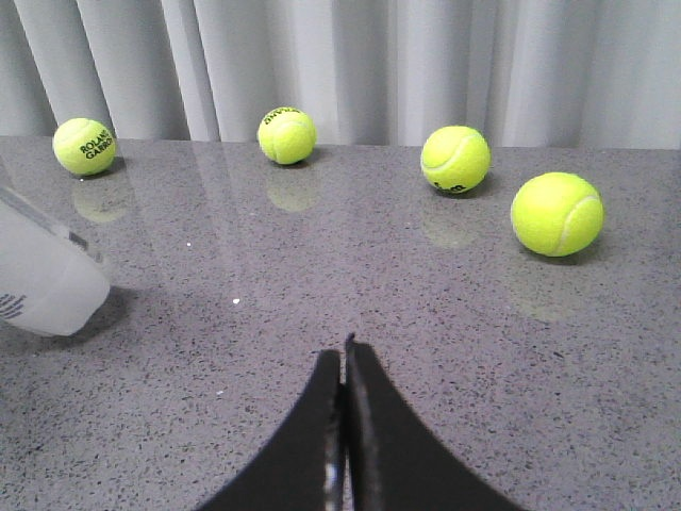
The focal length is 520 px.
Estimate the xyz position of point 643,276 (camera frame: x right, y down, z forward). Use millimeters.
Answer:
(230, 25, 398)

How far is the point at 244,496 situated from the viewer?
0.06 m

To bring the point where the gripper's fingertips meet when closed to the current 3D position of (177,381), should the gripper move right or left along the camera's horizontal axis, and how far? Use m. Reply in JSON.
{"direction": "left", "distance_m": 0.105}

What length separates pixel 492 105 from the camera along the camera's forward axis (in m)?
0.65

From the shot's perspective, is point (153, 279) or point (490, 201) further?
point (490, 201)

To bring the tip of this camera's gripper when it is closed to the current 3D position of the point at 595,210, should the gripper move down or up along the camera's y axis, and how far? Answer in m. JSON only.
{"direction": "up", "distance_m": 0.057}

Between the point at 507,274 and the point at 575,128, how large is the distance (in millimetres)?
319

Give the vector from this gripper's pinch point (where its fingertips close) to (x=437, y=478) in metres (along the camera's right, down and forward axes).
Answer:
(0.010, -0.002, -0.050)

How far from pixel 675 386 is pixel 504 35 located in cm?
43.5

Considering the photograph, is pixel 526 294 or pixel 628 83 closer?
pixel 526 294

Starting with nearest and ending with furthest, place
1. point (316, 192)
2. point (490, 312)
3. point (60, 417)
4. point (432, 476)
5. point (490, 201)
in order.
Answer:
point (432, 476)
point (60, 417)
point (490, 312)
point (490, 201)
point (316, 192)

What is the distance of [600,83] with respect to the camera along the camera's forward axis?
1.983ft

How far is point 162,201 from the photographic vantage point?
0.57 metres

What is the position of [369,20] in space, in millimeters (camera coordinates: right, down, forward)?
(38, -261, 620)

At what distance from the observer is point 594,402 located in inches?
11.81

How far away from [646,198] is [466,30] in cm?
26.7

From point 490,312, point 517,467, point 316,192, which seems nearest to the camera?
point 517,467

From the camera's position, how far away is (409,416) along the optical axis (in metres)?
0.08

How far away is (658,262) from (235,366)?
0.33 m

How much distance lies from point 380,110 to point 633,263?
372 mm

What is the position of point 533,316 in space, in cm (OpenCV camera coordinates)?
(13.6, 5.1, 36.6)

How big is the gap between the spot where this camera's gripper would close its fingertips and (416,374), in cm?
22.2

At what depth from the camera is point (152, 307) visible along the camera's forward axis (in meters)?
0.41

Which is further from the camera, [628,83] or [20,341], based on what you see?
[628,83]

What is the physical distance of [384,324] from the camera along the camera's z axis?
370 millimetres

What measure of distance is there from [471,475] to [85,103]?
0.83m

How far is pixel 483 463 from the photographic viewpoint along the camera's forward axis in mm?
272
